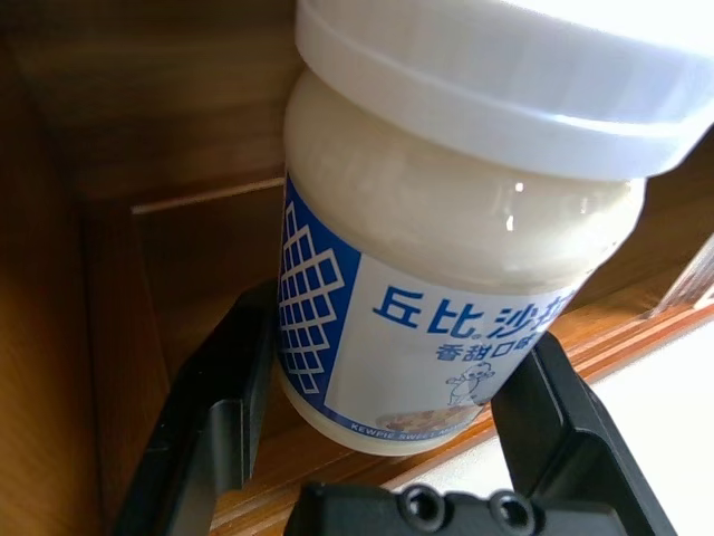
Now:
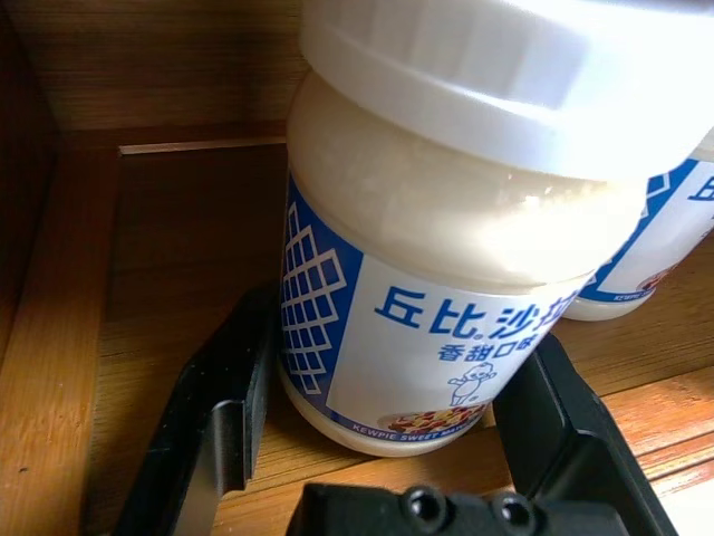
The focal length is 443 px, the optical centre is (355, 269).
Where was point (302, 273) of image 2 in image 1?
on the gripper
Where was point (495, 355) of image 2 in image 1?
on the gripper
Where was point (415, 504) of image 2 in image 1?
on the gripper
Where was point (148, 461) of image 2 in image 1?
on the gripper
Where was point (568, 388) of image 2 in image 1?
on the gripper
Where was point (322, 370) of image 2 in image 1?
on the gripper
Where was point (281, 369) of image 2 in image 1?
on the gripper
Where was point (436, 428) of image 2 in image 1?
on the gripper
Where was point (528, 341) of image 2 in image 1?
on the gripper
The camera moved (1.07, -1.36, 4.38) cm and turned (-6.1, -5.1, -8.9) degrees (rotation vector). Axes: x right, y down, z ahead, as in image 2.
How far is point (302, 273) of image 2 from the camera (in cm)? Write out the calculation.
Match in image 1: it moves with the camera, so can't triangulate
Estimated depth ≈ 7.4 cm
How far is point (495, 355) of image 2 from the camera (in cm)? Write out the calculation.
Match in image 1: it moves with the camera, so can't triangulate
Estimated depth ≈ 7.1 cm
